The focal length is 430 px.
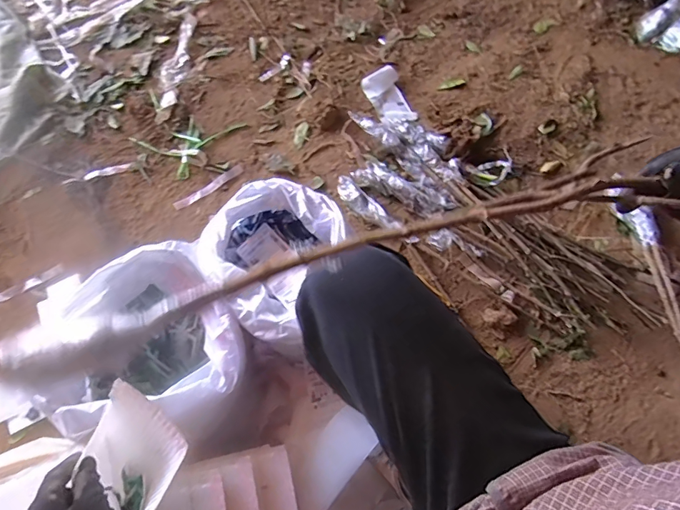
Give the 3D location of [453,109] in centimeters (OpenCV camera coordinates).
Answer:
(26.2, -33.6, 100.8)

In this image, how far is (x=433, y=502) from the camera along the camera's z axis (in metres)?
0.478

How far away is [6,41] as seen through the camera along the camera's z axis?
1.092 meters

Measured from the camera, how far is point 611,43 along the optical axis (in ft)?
3.437

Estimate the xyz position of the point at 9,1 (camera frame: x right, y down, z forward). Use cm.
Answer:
(-88.2, -67.6, 113.4)

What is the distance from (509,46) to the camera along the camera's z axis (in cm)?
106.4

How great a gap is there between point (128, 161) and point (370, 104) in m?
0.582

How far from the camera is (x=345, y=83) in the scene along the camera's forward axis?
41.63 inches

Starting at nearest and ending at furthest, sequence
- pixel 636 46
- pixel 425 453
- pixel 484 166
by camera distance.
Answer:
pixel 425 453 < pixel 484 166 < pixel 636 46

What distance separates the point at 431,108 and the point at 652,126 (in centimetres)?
49.6

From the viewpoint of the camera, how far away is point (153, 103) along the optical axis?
105.2 centimetres

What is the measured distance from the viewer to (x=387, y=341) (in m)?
0.474

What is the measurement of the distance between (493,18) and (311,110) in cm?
51.4

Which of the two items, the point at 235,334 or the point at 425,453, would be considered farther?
the point at 235,334

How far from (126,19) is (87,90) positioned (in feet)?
0.759

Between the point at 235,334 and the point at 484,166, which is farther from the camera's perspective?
the point at 484,166

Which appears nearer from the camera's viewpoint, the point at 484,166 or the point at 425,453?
the point at 425,453

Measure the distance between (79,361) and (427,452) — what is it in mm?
356

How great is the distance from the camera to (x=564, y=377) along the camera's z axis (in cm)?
82.6

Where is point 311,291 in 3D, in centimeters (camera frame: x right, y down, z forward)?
(-3.3, 4.2, 49.5)

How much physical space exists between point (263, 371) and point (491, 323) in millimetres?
449

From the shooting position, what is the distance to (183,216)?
96.3 centimetres

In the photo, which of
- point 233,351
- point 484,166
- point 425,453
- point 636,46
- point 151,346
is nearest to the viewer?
point 425,453
